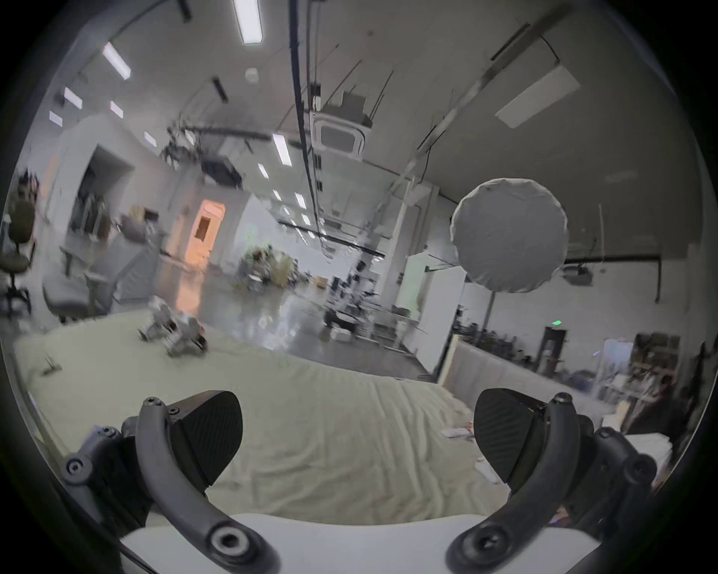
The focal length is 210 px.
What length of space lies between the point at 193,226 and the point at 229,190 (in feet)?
5.658

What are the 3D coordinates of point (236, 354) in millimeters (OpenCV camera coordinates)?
(-606, 332, 897)

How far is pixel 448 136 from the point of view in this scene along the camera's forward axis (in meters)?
3.881

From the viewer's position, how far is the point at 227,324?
261.1 centimetres

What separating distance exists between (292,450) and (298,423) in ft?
0.436

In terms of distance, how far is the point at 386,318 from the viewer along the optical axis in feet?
18.121

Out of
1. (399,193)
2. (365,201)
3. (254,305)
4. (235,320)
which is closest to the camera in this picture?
(235,320)

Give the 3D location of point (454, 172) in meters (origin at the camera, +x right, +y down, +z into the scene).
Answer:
(2.645, -3.220, 5.017)

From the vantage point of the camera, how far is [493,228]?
1.152 metres

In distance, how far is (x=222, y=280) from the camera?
518.0cm

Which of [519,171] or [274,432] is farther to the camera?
[519,171]

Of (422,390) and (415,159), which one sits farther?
(415,159)

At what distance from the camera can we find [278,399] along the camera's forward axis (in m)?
0.686

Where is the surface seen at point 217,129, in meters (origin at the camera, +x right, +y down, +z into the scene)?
(-3.711, -4.127, 3.678)

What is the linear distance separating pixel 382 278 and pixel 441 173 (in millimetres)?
3560

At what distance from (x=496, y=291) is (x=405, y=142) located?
199.72 inches

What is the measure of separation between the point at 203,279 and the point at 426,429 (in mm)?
5702

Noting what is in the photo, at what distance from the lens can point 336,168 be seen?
6.765m

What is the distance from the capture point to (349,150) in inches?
128.67

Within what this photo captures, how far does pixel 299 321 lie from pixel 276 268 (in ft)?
10.723

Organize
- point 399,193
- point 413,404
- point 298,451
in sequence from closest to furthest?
point 298,451, point 413,404, point 399,193

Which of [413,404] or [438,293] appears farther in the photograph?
[438,293]

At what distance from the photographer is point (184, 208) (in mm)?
5088
